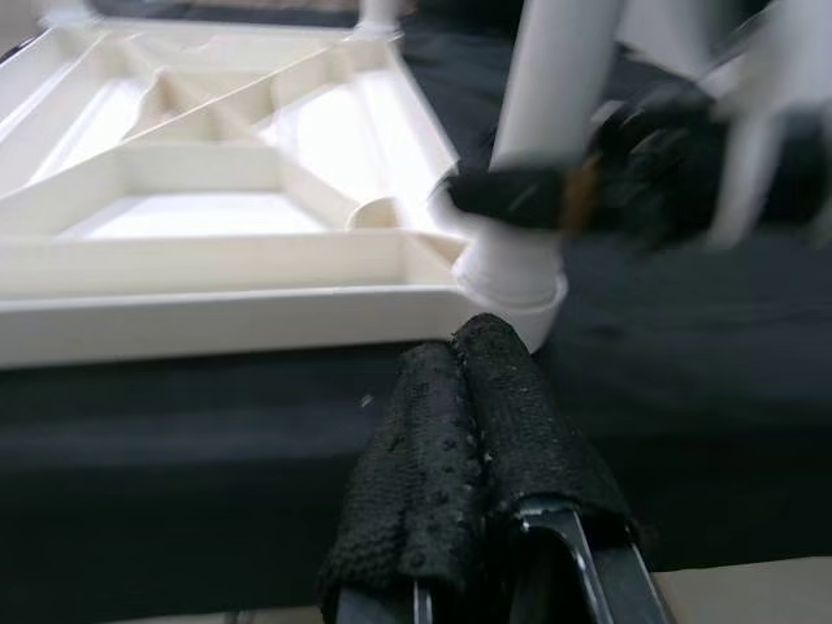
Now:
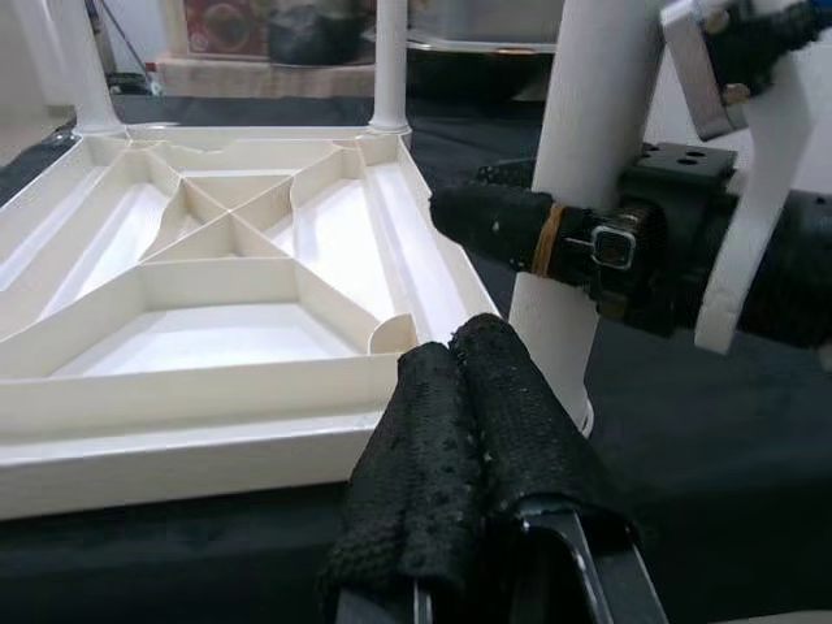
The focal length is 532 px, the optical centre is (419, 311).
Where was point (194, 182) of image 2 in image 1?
[172, 76]
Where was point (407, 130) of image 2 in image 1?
[398, 35]
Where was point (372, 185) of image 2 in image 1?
[358, 89]
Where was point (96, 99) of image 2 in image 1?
out of view
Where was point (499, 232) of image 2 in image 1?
moved
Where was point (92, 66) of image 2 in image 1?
out of view
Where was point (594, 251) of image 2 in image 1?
moved
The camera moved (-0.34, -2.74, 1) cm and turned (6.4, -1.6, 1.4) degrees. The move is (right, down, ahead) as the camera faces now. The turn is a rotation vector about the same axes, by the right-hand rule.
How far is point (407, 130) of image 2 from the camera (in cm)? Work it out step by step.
In image 1: (398, 35)
Lens distortion: small
With the camera's turn undone = (398, 35) rotated by (-6.4, 1.6, -1.4) degrees = (408, 107)
Parallax in y = 107 - 130 = -23 px
Pixels from centre = 107 - 311 = -204 px
Depth = (focal length × move down - pixels from centre × move ahead) / parallax = (532 × (-2.74) - (-204) × 1) / (-23) = (-1457.68 - (-204)) / (-23) = -1253.68 / (-23) = 54.5 cm
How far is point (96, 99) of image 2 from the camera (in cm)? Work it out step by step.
In image 1: out of view, so can't triangulate
Estimated depth ≈ 47.5 cm
